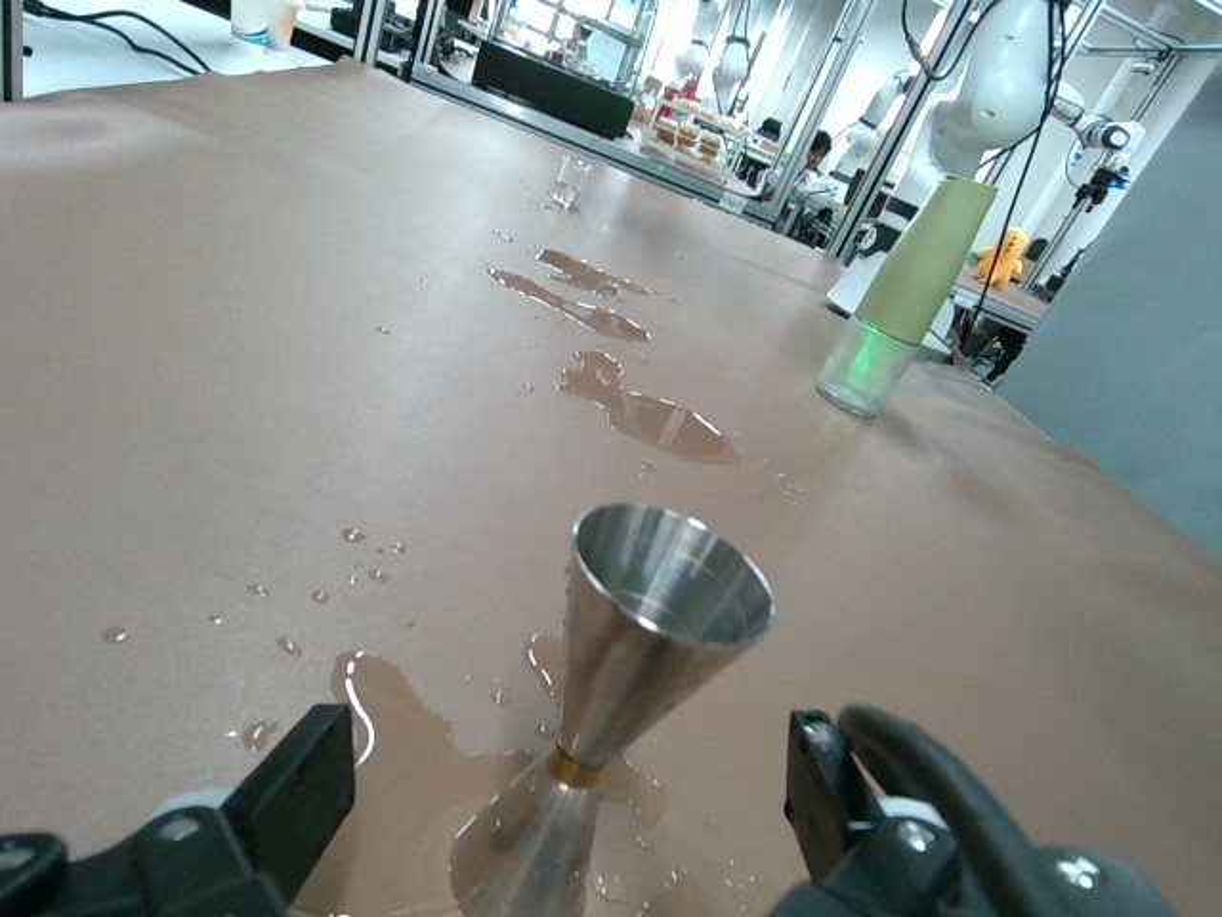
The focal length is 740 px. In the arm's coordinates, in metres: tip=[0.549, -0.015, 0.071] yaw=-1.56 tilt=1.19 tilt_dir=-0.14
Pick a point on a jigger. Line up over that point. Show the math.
Jigger: at (621, 677)
Spot straight below the gripper: (570, 746)
Gap right in the image ≈ 0.004 m
Gap up in the image ≈ 0.001 m
Image right, in the arm's axes = (cos(yaw), sin(yaw)) = (cos(-1.56), sin(-1.56)) = (0.011, -1.000)
Image up, in the arm's axes = (-sin(yaw), cos(yaw)) = (1.000, 0.011)
Move = gap right × image right + gap up × image up = 0.004 × (0.011, -1.000) + 0.001 × (1.000, 0.011) = (0.001, -0.004) m
New position = tip + move = (0.549, -0.015) + (0.001, -0.004) = (0.550, -0.019) m
Distance to move = √(0.001² + (-0.004)²) = 0.004 m
Lined up before moving (within 0.02 m)? 0.004 < 0.02, so yes
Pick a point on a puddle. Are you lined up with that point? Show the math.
Puddle: at (411, 717)
Spot straight below the gripper: (570, 746)
Gap right in the image ≈ -0.035 m
Gap up in the image ≈ 0.063 m
Image right, in the arm's axes = (cos(yaw), sin(yaw)) = (cos(-1.56), sin(-1.56)) = (0.011, -1.000)
Image up, in the arm's axes = (-sin(yaw), cos(yaw)) = (1.000, 0.011)
Move = gap right × image right + gap up × image up = -0.035 × (0.011, -1.000) + 0.063 × (1.000, 0.011) = (0.063, 0.036) m
New position = tip + move = (0.549, -0.015) + (0.063, 0.036) = (0.612, 0.021) m
Distance to move = √(0.063² + 0.036²) = 0.073 m
Lined up (within 0.02 m)? 0.073 ≥ 0.02, so no
